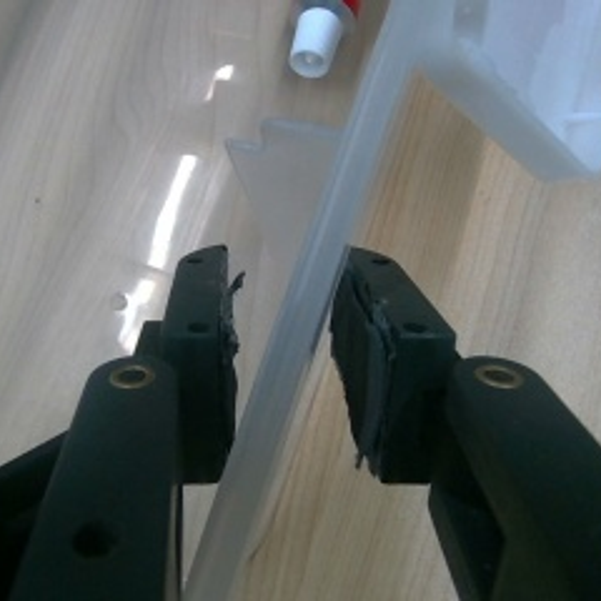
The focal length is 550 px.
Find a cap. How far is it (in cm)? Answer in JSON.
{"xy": [314, 41], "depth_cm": 16.9}
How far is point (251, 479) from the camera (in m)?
0.079
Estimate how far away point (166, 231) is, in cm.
18.5
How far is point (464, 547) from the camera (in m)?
0.070
